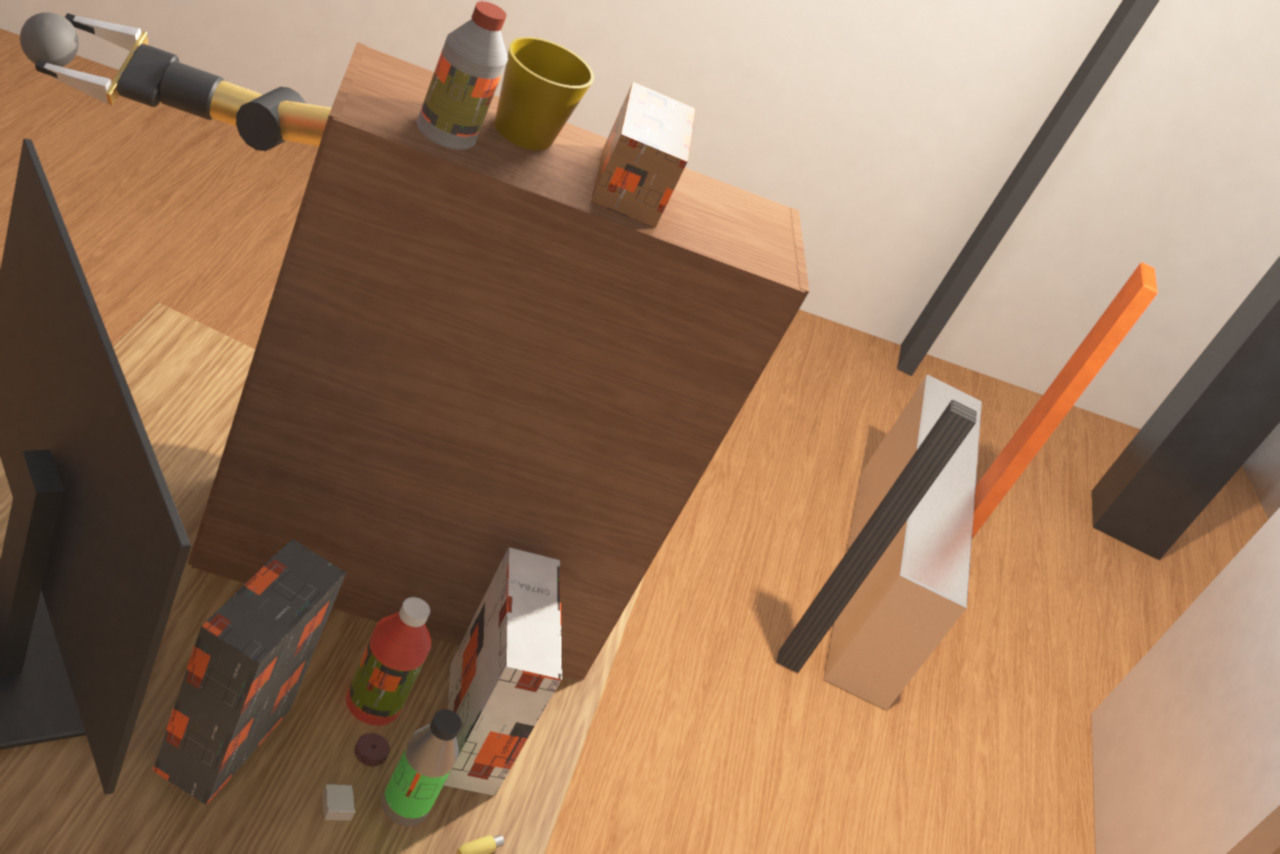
**Question:** How much distance separates the camera from the bottle at (422,770)?
**Answer:** 1.55 metres

**Question:** How much distance separates the camera from the spot at pixel (626,643)?
**Answer:** 3.16 metres

**Question:** How much distance separates the camera from the box at (644,155)?
**Answer:** 1.43 metres

